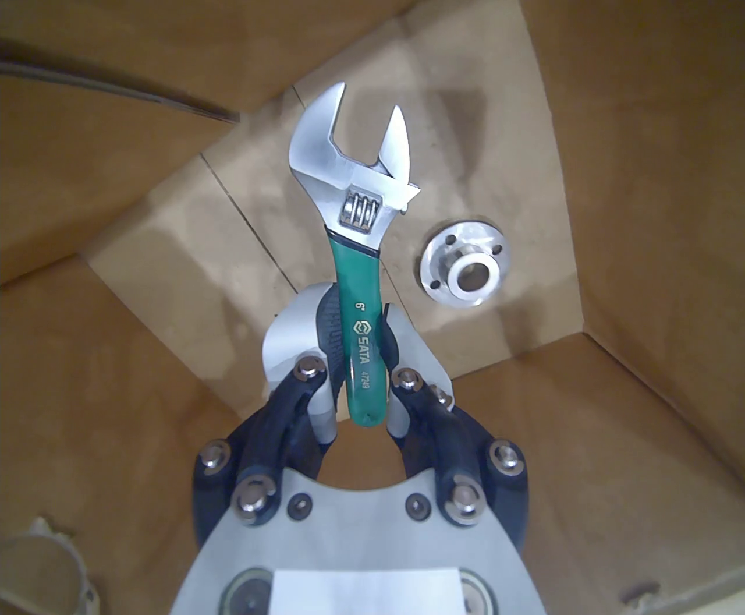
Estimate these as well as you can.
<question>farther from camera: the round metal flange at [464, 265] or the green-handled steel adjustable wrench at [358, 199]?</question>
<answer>the round metal flange</answer>
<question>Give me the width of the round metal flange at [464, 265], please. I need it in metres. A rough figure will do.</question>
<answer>about 0.05 metres</answer>
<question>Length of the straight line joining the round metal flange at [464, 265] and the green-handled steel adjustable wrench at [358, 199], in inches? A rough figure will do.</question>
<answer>about 3 inches</answer>
